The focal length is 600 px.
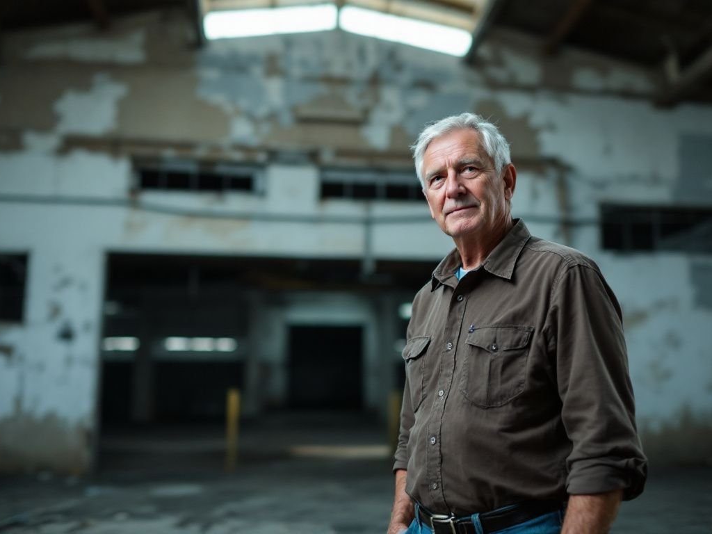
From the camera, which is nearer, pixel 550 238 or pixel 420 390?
pixel 420 390

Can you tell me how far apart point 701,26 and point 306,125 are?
18.1 feet

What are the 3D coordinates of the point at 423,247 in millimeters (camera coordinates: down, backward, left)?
(-285, -8736, -956)

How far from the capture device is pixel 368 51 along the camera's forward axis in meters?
9.15

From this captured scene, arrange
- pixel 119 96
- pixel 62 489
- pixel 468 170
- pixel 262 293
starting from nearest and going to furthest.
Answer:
pixel 468 170 < pixel 62 489 < pixel 119 96 < pixel 262 293

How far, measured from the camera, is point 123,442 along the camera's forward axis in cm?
1127

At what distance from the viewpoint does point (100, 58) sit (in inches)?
335

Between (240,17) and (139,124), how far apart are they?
2.19 meters

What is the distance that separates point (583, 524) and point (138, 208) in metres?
7.84

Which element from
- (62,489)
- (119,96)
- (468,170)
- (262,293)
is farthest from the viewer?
(262,293)

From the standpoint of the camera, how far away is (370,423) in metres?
16.2

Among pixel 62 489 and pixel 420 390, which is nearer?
pixel 420 390

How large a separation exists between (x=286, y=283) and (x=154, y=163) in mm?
6123

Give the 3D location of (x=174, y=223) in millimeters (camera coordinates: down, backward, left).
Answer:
(-605, -8283, 2523)

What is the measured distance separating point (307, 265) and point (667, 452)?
5784 millimetres

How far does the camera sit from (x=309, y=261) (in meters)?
8.77

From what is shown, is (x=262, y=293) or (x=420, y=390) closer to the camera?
(x=420, y=390)

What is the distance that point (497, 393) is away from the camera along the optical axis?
5.06 feet

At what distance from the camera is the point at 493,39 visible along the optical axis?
9.46 meters

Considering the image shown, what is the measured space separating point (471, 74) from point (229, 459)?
274 inches

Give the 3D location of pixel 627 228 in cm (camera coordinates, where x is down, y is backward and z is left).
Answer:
(-59, -949, -415)

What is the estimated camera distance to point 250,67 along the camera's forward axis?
349 inches

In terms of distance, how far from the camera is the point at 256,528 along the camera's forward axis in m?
5.21
